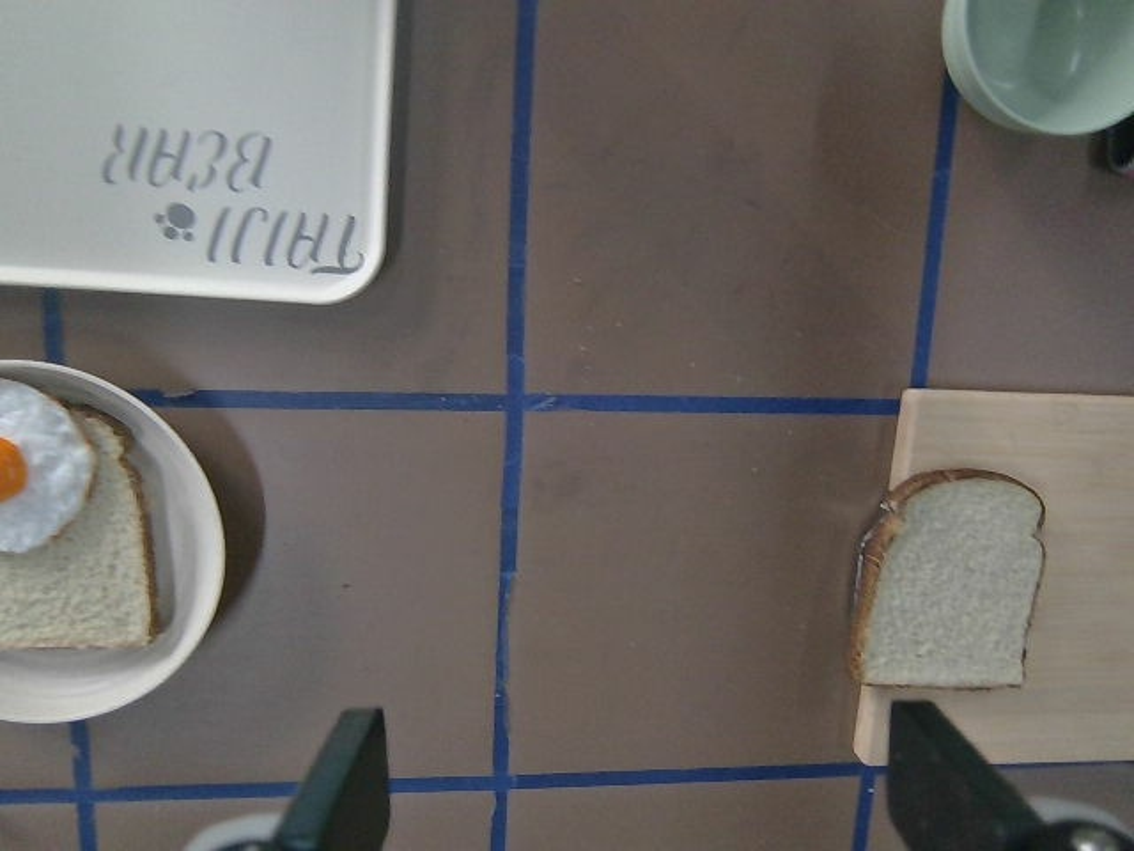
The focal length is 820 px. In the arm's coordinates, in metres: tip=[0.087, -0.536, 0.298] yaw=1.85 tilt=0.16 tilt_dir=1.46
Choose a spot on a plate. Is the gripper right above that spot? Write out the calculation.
Plate: pixel (54, 687)
Where the gripper would land: (511, 436)
Gap right in the picture ≈ -0.258 m
Gap up in the picture ≈ -0.130 m
Picture right, in the arm's axes = (cos(yaw), sin(yaw)) = (cos(1.85), sin(1.85)) = (-0.276, 0.961)
Picture up, in the arm's axes = (-sin(yaw), cos(yaw)) = (-0.961, -0.276)
Move = gap right * picture right + gap up * picture up = -0.258 * (-0.276, 0.961) + (-0.130) * (-0.961, -0.276) = (0.196, -0.212) m
Target = tip + move = (0.087, -0.536) + (0.196, -0.212) = (0.283, -0.748) m
Distance to move = sqrt(0.196^2 + (-0.212)^2) = 0.289 m
Lined up (within 0.02 m)? 0.289 >= 0.02, so no
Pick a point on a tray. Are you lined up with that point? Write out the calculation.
Tray: pixel (195, 149)
Where the gripper would land: (511, 436)
Gap right in the picture ≈ -0.156 m
Gap up in the picture ≈ 0.155 m
Picture right, in the arm's axes = (cos(yaw), sin(yaw)) = (cos(1.85), sin(1.85)) = (-0.276, 0.961)
Picture up, in the arm's axes = (-sin(yaw), cos(yaw)) = (-0.961, -0.276)
Move = gap right * picture right + gap up * picture up = -0.156 * (-0.276, 0.961) + 0.155 * (-0.961, -0.276) = (-0.106, -0.193) m
Target = tip + move = (0.087, -0.536) + (-0.106, -0.193) = (-0.019, -0.729) m
Distance to move = sqrt((-0.106)^2 + (-0.193)^2) = 0.220 m
Lined up (within 0.02 m)? 0.220 >= 0.02, so no
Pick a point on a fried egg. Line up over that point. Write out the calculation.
Fried egg: pixel (45, 451)
Where the gripper would land: (511, 436)
Gap right in the picture ≈ -0.238 m
Gap up in the picture ≈ 0.006 m
Picture right, in the arm's axes = (cos(yaw), sin(yaw)) = (cos(1.85), sin(1.85)) = (-0.276, 0.961)
Picture up, in the arm's axes = (-sin(yaw), cos(yaw)) = (-0.961, -0.276)
Move = gap right * picture right + gap up * picture up = -0.238 * (-0.276, 0.961) + 0.006 * (-0.961, -0.276) = (0.060, -0.230) m
Target = tip + move = (0.087, -0.536) + (0.060, -0.230) = (0.147, -0.766) m
Distance to move = sqrt(0.060^2 + (-0.230)^2) = 0.238 m
Lined up before the move (within 0.02 m)? 0.238 >= 0.02, so no
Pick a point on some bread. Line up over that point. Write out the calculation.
Bread: pixel (950, 557)
Where the gripper would land: (511, 436)
Gap right in the picture ≈ 0.252 m
Gap up in the picture ≈ -0.079 m
Picture right, in the arm's axes = (cos(yaw), sin(yaw)) = (cos(1.85), sin(1.85)) = (-0.276, 0.961)
Picture up, in the arm's axes = (-sin(yaw), cos(yaw)) = (-0.961, -0.276)
Move = gap right * picture right + gap up * picture up = 0.252 * (-0.276, 0.961) + (-0.079) * (-0.961, -0.276) = (0.006, 0.264) m
Target = tip + move = (0.087, -0.536) + (0.006, 0.264) = (0.093, -0.272) m
Distance to move = sqrt(0.006^2 + 0.264^2) = 0.264 m
Lined up before the move (within 0.02 m)? 0.264 >= 0.02, so no
